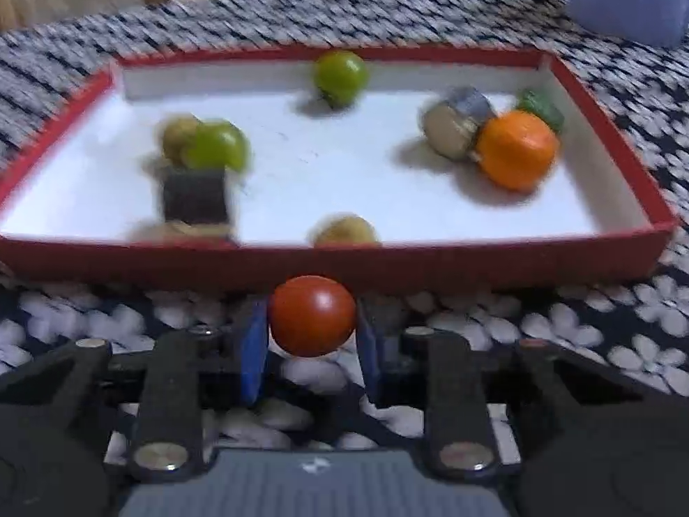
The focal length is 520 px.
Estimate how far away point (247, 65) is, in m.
0.354
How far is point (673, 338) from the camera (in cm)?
17.2
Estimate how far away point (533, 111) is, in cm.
27.5
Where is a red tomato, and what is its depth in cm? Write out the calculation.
Pixel: (313, 310)
Edge pixels: (312, 275), (312, 356)
Span in the image = 356 - 275 = 81 px
True span ≈ 2.2 cm
Depth = focal length × true span / span in the image = 520 × 2.2 / 81 = 14.1 cm
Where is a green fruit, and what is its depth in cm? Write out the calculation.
Pixel: (339, 71)
Edge pixels: (320, 56), (358, 94)
Span in the image = √((358 - 320)² + (94 - 56)²) = 54 px
True span ≈ 3.5 cm
Depth = focal length × true span / span in the image = 520 × 3.5 / 54 = 33.7 cm
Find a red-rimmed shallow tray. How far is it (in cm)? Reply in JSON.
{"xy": [69, 210], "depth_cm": 26.5}
